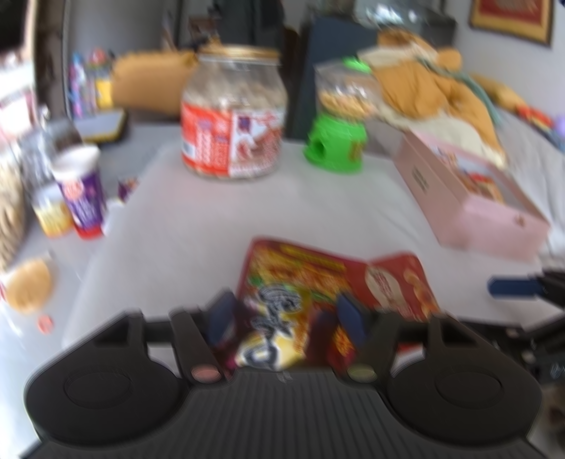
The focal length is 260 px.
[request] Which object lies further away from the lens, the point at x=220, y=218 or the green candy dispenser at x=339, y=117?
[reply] green candy dispenser at x=339, y=117
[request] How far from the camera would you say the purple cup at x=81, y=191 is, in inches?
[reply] 11.1
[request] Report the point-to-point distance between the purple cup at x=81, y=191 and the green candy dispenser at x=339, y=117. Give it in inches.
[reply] 14.1
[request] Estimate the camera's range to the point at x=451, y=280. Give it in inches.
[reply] 8.2
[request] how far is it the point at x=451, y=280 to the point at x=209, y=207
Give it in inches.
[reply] 9.2
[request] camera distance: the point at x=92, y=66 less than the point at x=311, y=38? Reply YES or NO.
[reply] NO
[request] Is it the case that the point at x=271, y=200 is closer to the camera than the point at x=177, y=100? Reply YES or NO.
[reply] YES
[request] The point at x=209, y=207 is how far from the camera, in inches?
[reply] 9.3
